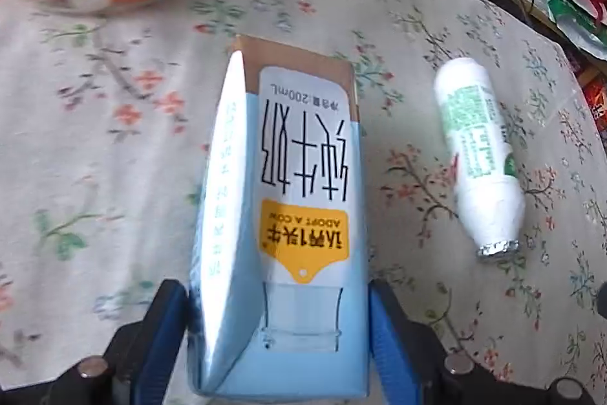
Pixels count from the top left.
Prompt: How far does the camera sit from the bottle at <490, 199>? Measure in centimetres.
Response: About 16.9 centimetres from the camera.

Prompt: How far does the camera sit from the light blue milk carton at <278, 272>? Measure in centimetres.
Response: About 10.4 centimetres from the camera.

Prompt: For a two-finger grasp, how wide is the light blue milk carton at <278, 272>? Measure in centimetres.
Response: 4.9 centimetres, roughly.

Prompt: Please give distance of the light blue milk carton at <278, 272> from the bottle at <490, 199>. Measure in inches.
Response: Just about 4.8 inches.

